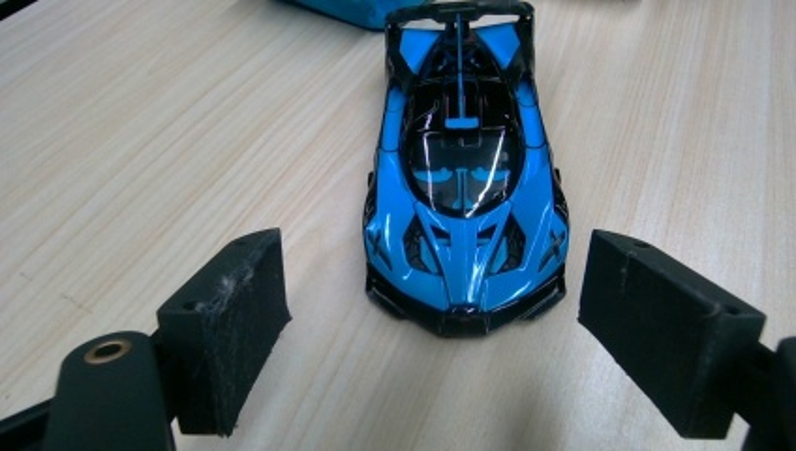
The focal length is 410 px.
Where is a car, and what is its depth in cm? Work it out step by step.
Pixel: (466, 215)
Opposite edges: (374, 169), (556, 169)
Size in pixels = 556 − 374 = 182 px
Real size ≈ 6.4 cm
Distance from the camera = focal length × real size / size in pixels = 410 × 6.4 / 182 = 14.4 cm
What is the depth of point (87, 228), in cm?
18.1
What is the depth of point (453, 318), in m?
0.126
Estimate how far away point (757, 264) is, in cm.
13.7
